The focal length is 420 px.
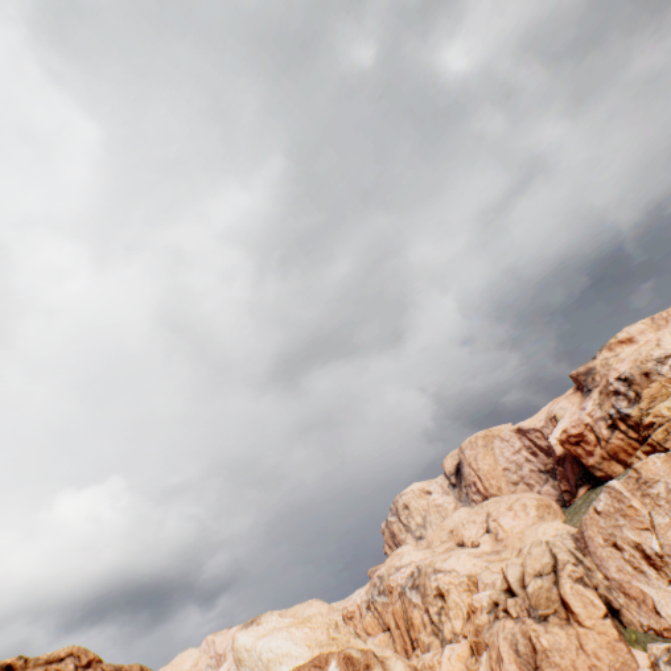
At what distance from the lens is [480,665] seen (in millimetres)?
32196

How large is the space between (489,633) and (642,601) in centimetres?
1166

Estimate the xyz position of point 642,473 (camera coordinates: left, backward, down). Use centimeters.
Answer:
(-2198, -2919, 995)

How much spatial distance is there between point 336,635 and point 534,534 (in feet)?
123

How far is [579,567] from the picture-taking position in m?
27.5

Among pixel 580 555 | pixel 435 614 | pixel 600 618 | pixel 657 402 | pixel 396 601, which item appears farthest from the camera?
pixel 396 601

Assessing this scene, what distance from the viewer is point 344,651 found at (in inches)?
1924

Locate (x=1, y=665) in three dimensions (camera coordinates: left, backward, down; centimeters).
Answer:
(2997, -3773, 2984)

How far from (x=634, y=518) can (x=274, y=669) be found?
51422mm

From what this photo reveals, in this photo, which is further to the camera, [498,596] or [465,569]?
[465,569]

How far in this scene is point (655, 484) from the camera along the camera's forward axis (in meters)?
28.3

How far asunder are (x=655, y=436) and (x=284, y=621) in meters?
57.3

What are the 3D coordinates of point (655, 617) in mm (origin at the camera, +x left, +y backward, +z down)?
(-18896, -23694, 16671)

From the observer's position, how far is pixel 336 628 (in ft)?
194

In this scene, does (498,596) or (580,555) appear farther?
(498,596)

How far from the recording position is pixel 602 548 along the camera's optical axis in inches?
1099

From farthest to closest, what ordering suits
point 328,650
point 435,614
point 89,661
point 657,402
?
point 435,614, point 328,650, point 89,661, point 657,402

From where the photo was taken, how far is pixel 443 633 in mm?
65607

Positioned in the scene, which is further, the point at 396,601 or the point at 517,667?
the point at 396,601

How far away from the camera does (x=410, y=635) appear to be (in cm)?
7027

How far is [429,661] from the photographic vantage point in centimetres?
5669

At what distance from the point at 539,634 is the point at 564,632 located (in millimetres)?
1675

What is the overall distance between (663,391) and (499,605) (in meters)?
20.8
